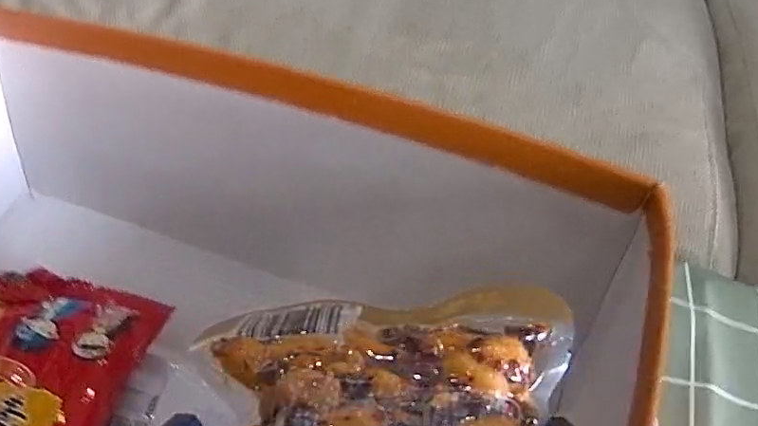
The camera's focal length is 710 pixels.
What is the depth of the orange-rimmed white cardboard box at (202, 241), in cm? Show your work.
Actual size ≈ 13.7 cm
Edge pixels: (159, 406), (251, 60)
Size in the image = √((251 - 159)² + (406 - 60)²) = 358 px
Distance from the camera = focal length × actual size / size in the image = 710 × 13.7 / 358 = 27.2 cm
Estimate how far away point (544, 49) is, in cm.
47.8
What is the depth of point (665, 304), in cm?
18.9
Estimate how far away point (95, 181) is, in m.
0.318
